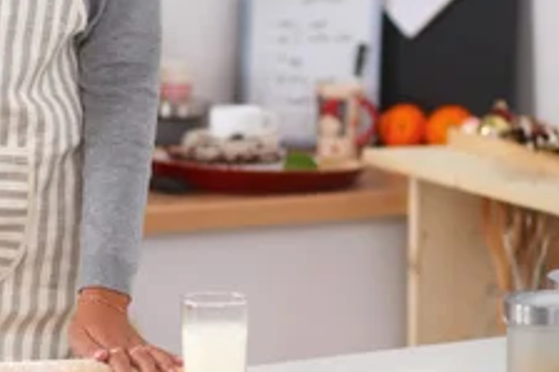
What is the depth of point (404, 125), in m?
4.137
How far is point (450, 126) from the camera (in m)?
4.113
